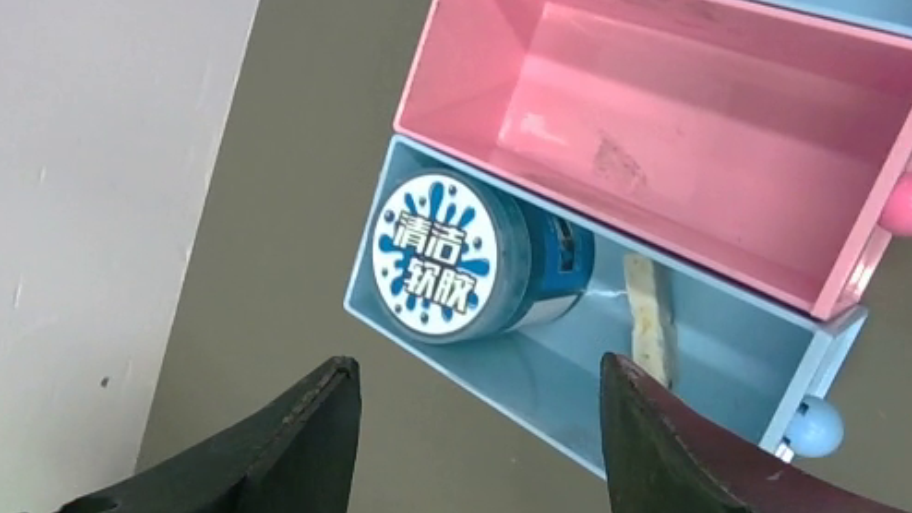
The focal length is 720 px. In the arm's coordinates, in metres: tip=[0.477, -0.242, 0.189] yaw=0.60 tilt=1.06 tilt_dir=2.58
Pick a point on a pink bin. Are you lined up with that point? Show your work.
Pink bin: pixel (759, 141)
Spot straight below the gripper: (720, 348)
Gap right in the picture ≈ 0.017 m
Gap up in the picture ≈ 0.078 m
Picture right, in the arm's axes = (cos(yaw), sin(yaw)) = (cos(0.60), sin(0.60)) = (0.825, 0.565)
Picture up, in the arm's axes = (-sin(yaw), cos(yaw)) = (-0.565, 0.825)
Move = gap right × picture right + gap up × picture up = 0.017 × (0.825, 0.565) + 0.078 × (-0.565, 0.825) = (-0.030, 0.074) m
New position = tip + move = (0.477, -0.242) + (-0.030, 0.074) = (0.447, -0.168) m
Distance to move = √((-0.030)² + 0.074²) = 0.080 m
Lined up (within 0.02 m)? 0.080 ≥ 0.02, so no
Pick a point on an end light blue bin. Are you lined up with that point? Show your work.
End light blue bin: pixel (754, 355)
Spot straight below the gripper: (720, 348)
Gap right in the picture ≈ 0.012 m
Gap up in the picture ≈ -0.002 m
Picture right, in the arm's axes = (cos(yaw), sin(yaw)) = (cos(0.60), sin(0.60)) = (0.825, 0.565)
Picture up, in the arm's axes = (-sin(yaw), cos(yaw)) = (-0.565, 0.825)
Move = gap right × picture right + gap up × picture up = 0.012 × (0.825, 0.565) + (-0.002) × (-0.565, 0.825) = (0.011, 0.005) m
New position = tip + move = (0.477, -0.242) + (0.011, 0.005) = (0.488, -0.237) m
Distance to move = √(0.011² + 0.005²) = 0.012 m
Lined up (within 0.02 m)? 0.012 < 0.02, so yes
